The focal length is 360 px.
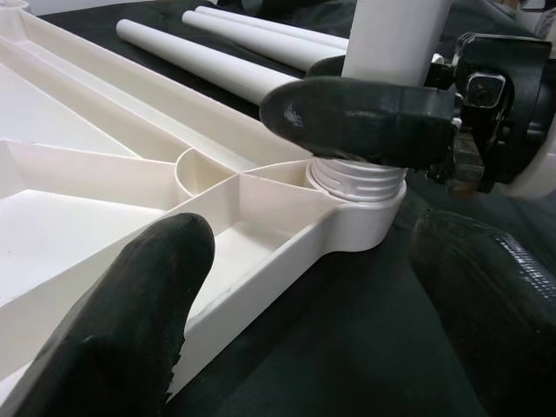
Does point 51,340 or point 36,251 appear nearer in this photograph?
point 51,340

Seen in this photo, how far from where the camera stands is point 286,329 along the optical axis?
0.15 meters

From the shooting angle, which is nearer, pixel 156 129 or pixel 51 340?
pixel 51 340

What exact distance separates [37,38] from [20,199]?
0.27 metres

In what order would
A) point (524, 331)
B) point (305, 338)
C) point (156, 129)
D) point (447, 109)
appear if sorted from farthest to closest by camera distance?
point (156, 129)
point (305, 338)
point (447, 109)
point (524, 331)

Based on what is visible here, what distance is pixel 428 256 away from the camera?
3.36 inches

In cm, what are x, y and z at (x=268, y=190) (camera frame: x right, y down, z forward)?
(-0.6, -0.8, 16.5)

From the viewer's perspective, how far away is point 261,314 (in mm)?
154

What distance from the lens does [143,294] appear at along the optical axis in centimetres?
6.1

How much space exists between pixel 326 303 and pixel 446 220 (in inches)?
3.50

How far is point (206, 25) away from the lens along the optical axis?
448 mm

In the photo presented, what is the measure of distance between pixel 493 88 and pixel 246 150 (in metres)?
0.14

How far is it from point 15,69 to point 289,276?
33.1 cm

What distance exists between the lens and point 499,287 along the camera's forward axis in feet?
0.21

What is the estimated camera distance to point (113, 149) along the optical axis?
0.23m

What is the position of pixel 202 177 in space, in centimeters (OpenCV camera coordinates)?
(-4.1, -1.6, 18.7)

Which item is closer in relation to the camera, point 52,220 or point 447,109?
point 447,109

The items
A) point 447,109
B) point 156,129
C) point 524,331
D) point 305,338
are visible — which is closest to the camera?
point 524,331

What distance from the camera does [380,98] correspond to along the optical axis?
10.6cm

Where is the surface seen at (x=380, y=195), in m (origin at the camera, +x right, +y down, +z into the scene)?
(0.043, -0.006, 0.155)

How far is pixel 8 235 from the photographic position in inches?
6.64

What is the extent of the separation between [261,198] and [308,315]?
0.06m
